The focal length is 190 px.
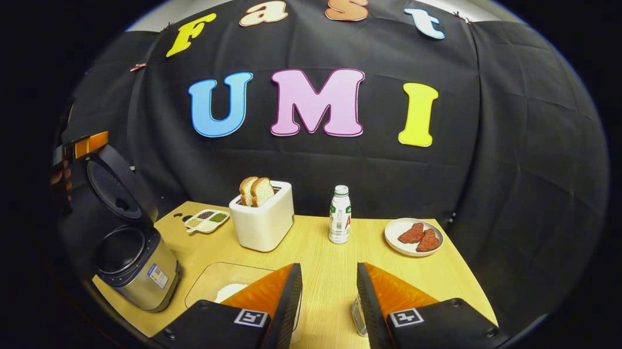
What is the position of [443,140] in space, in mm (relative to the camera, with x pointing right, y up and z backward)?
(601, 186, -696)

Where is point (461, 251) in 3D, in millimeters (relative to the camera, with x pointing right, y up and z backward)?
(787, -458, -680)

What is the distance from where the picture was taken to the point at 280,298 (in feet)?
0.283

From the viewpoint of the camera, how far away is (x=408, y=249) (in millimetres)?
483

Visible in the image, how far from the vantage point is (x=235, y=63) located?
2.182 feet

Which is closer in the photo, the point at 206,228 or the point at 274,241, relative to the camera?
the point at 274,241

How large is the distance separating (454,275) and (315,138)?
0.743 metres

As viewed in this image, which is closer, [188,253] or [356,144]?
[188,253]

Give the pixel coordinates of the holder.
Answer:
[358, 315]

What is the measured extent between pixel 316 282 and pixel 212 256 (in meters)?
0.322

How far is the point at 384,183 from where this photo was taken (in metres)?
0.787

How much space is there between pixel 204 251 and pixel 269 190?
316 mm

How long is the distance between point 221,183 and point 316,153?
1.586 feet

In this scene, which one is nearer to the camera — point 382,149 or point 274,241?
point 274,241

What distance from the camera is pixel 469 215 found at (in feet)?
2.234

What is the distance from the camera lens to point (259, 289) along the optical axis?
0.313 ft

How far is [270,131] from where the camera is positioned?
0.763 metres

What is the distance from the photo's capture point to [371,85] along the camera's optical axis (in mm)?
667
